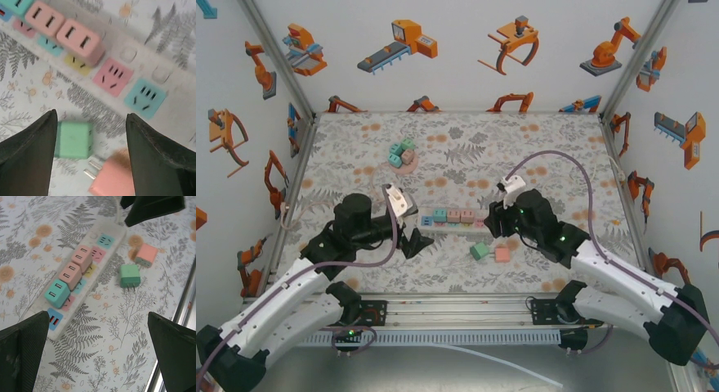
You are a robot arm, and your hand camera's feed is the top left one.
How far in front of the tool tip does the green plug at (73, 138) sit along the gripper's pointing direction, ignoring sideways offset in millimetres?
42 mm
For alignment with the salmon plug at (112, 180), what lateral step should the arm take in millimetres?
21 mm to the right
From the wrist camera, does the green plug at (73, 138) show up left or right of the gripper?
Left
